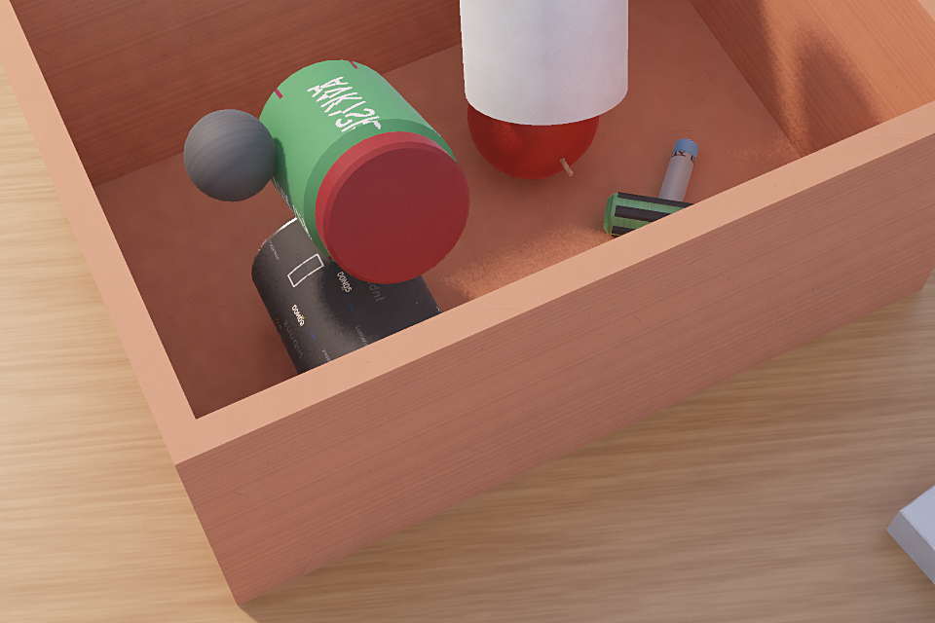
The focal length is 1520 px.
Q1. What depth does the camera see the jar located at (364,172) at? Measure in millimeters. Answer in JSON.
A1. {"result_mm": 614}

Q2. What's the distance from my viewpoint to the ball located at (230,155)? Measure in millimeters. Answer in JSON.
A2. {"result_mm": 638}

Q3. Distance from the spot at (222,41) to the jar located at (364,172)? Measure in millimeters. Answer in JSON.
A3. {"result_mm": 186}

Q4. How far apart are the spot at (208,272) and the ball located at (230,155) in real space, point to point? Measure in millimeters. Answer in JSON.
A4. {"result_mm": 158}

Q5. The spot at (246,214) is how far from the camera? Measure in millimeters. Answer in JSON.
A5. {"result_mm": 802}

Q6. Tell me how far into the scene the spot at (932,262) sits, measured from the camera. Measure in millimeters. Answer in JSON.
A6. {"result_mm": 756}

